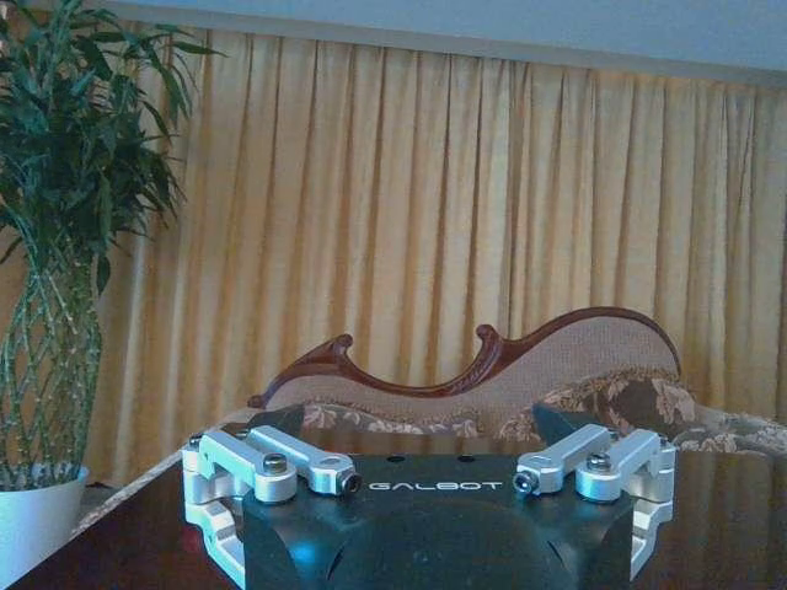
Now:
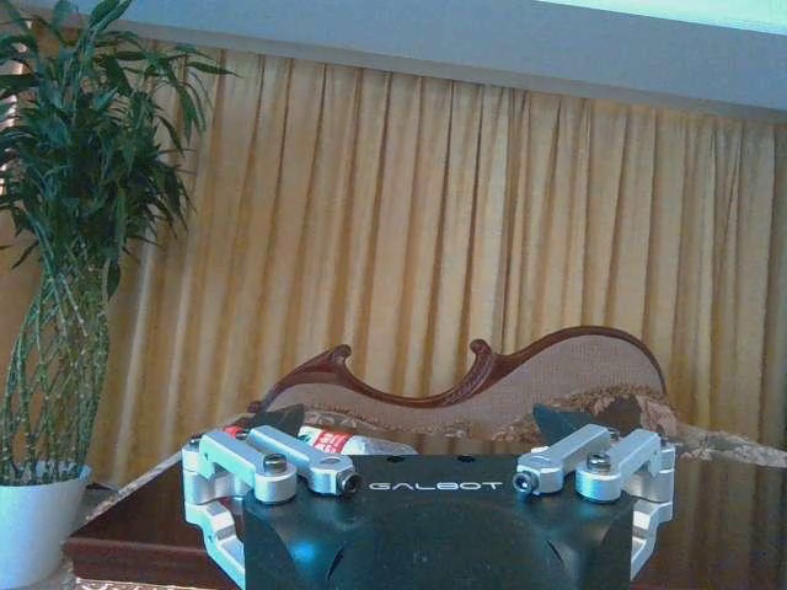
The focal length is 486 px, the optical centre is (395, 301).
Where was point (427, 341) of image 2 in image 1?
[431, 327]
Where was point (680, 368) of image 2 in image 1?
[693, 347]
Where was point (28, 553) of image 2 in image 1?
[27, 559]
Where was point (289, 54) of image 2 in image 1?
[280, 32]
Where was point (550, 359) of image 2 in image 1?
[560, 343]
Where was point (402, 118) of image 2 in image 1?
[399, 96]
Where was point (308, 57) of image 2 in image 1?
[298, 34]
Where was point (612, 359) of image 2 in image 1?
[625, 341]
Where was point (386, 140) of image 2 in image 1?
[383, 120]
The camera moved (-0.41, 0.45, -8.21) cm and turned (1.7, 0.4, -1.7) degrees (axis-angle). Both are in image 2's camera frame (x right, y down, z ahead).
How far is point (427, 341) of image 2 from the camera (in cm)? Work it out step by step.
Match in image 1: (431, 327)
Lens distortion: small
Corrected for the turn = (431, 327) rotated by (-1.7, -0.4, 1.7) degrees = (427, 342)
Shift in y = 342 - 341 = 1 px, too small to triangulate
Depth by eye ≈ 251.7 cm
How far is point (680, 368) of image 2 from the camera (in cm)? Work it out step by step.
Match in image 1: (693, 347)
Lens distortion: small
Corrected for the turn = (693, 347) rotated by (-1.7, -0.4, 1.7) degrees = (688, 370)
Shift in x = 688 - 680 = 8 px, too small to triangulate
Depth by eye ≈ 261.3 cm
